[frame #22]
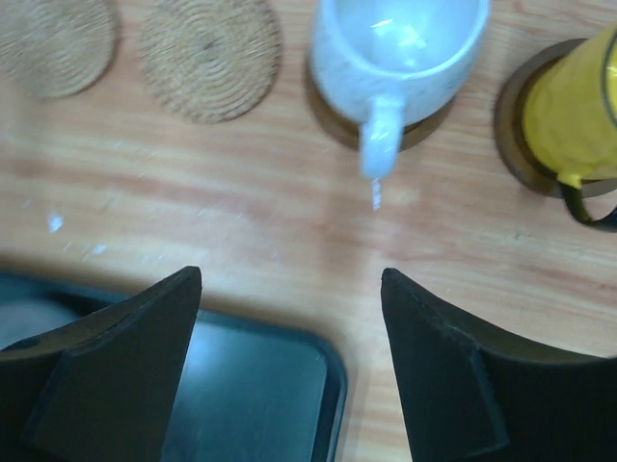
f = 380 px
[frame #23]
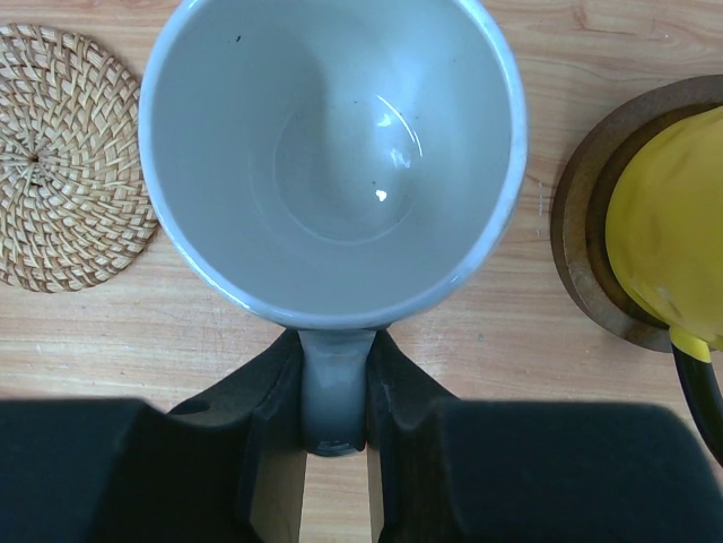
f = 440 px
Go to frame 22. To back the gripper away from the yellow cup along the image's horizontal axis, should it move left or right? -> left
